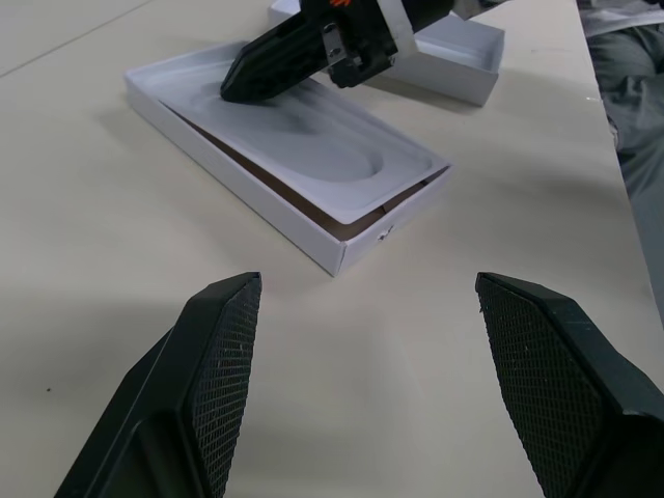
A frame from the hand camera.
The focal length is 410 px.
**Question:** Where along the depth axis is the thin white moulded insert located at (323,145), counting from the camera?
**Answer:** Roughly 231 millimetres from the viewpoint.

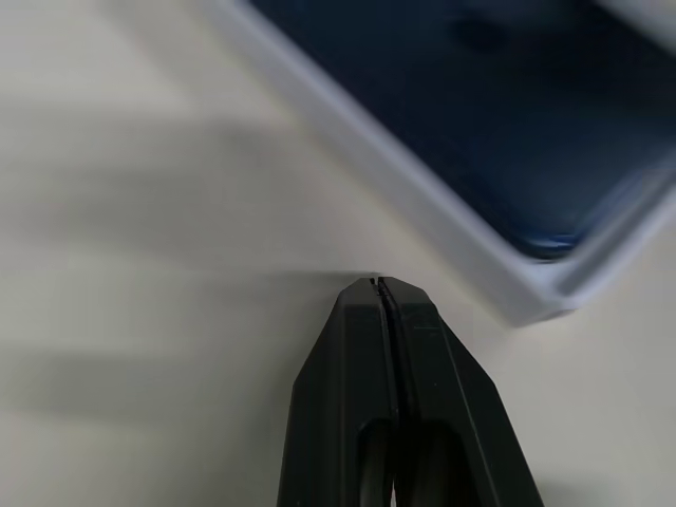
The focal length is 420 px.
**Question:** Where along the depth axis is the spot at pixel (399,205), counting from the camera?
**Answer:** Roughly 112 millimetres from the viewpoint.

